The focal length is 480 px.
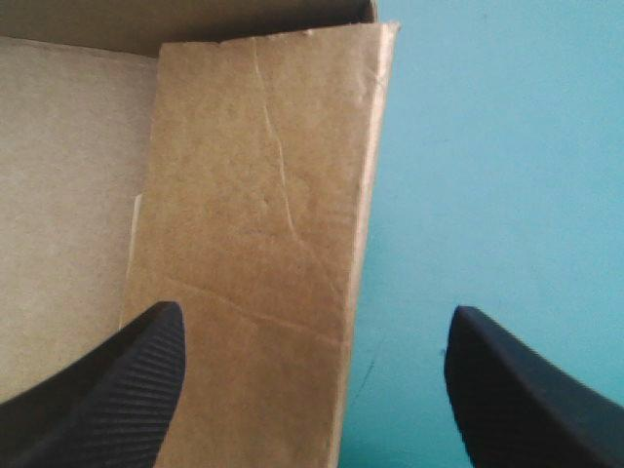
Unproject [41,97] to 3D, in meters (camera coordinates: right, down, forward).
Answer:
(-0.121, -0.051, 0.218)

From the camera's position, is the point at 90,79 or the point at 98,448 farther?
the point at 90,79

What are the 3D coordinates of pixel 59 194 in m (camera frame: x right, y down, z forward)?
(-0.113, -0.008, 0.220)

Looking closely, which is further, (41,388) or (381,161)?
(381,161)

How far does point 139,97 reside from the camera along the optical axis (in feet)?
0.731

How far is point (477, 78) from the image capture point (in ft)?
0.800

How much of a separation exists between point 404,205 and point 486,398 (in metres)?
0.149

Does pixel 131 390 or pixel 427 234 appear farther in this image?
pixel 427 234

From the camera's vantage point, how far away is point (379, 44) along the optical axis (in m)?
0.126

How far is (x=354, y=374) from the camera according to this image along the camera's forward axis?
24.1 centimetres

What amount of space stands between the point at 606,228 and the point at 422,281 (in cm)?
9.9

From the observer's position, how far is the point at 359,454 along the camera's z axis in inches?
9.57

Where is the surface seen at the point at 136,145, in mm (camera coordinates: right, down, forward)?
(-80, -30, 223)

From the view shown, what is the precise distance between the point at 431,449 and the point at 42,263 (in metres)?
0.208

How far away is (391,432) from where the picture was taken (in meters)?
0.243

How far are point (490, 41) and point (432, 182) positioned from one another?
0.253ft

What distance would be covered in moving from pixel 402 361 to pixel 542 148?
129 millimetres

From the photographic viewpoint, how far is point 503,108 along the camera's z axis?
0.245 metres

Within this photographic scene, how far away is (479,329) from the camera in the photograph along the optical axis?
0.104 m

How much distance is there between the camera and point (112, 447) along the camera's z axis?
8.3cm

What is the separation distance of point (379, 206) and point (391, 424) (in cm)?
11.0
